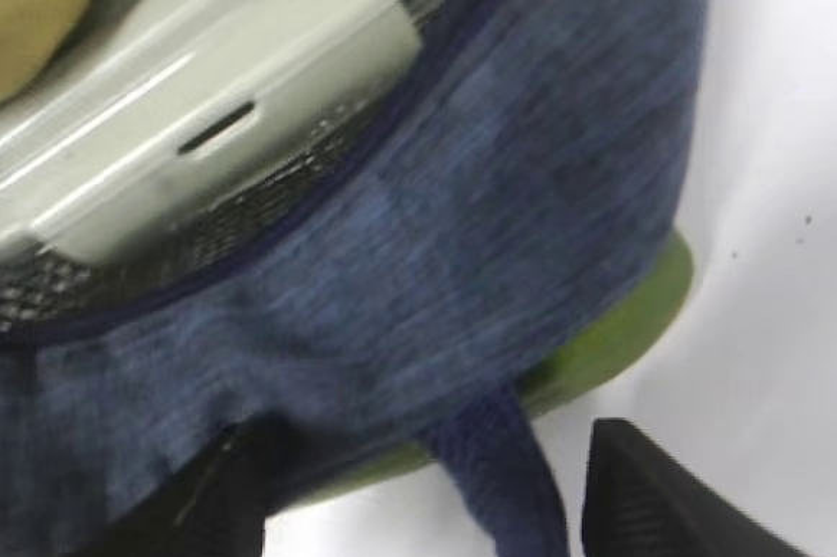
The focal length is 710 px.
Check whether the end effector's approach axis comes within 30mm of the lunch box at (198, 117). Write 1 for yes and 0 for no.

0

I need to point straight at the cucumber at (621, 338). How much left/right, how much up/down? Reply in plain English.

44mm right and 6mm up to line up with the cucumber at (621, 338).

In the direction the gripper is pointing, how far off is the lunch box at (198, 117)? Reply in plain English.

47mm more.

